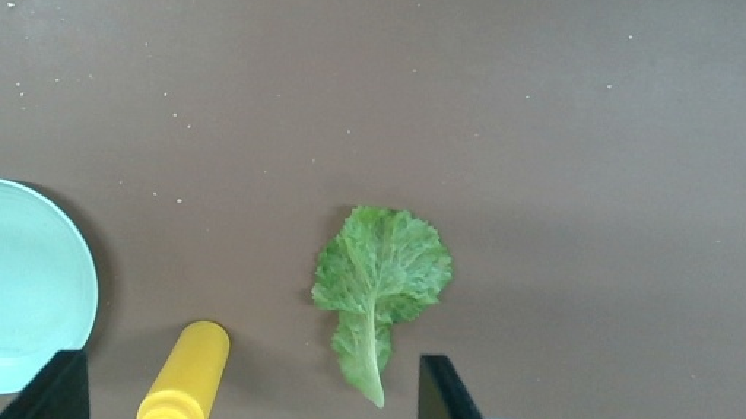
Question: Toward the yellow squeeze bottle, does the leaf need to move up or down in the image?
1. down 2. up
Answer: 1. down

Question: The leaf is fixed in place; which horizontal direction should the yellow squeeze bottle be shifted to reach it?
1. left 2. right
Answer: 2. right

